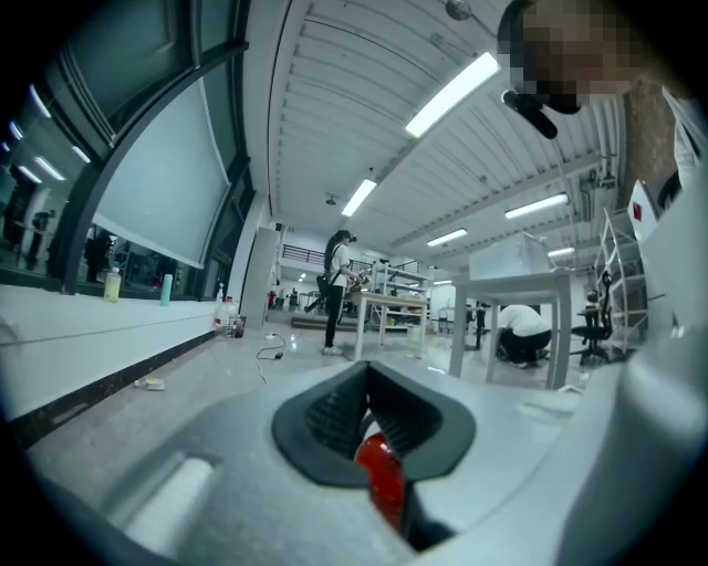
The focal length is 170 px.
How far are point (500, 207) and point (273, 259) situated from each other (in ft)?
14.719

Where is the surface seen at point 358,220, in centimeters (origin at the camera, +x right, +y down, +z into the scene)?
(-7.1, -154.6, 402.2)

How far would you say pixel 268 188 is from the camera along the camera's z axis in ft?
8.500

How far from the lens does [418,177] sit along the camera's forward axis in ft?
8.012

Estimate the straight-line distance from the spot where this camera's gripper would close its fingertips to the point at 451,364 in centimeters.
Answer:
87.0

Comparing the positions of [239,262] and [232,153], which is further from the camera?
[239,262]

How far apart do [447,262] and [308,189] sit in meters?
4.452

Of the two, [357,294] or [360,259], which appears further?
[360,259]

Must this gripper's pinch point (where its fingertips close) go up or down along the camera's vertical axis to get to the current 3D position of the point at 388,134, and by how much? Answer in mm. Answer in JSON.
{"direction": "up", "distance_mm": 1990}

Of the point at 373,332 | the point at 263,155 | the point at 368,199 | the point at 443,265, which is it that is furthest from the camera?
the point at 443,265

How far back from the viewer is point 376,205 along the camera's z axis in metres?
3.345

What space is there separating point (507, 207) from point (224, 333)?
5066mm

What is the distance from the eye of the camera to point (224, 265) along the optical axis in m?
2.243

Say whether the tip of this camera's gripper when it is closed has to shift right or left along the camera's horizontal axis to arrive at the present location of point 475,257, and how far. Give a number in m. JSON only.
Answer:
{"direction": "right", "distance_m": 0.751}

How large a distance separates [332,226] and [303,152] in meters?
2.373

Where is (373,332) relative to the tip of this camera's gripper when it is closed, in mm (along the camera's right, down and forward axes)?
(270, 1158, 3804)

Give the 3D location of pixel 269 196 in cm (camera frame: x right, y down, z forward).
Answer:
(-186.7, -174.1, 289.8)

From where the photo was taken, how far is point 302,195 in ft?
10.353

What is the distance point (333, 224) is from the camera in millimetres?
4342

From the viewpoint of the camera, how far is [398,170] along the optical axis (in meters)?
2.185

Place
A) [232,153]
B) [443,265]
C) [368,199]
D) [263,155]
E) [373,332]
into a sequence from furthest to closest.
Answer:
[443,265] > [373,332] > [368,199] > [263,155] > [232,153]

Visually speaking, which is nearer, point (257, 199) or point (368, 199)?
point (257, 199)

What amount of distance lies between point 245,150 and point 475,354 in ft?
14.634

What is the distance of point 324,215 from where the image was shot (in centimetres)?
389.5

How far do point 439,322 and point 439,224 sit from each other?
2762mm

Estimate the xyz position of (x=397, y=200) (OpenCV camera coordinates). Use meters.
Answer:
(0.723, -1.650, 3.129)

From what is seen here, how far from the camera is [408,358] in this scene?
6.259 ft
